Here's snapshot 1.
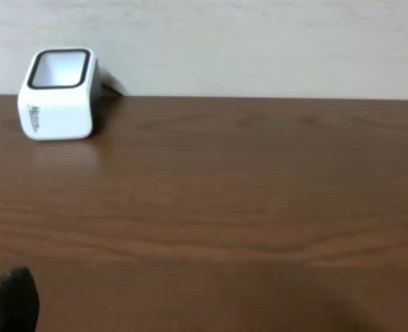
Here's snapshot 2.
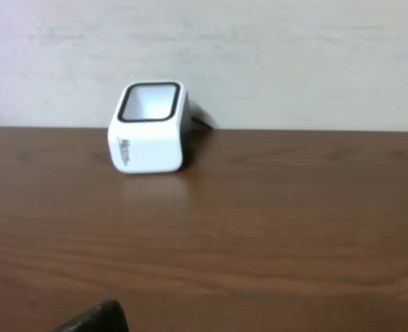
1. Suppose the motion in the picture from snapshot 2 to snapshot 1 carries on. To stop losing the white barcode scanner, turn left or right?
left
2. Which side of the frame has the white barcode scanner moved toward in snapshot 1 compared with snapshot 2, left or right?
left
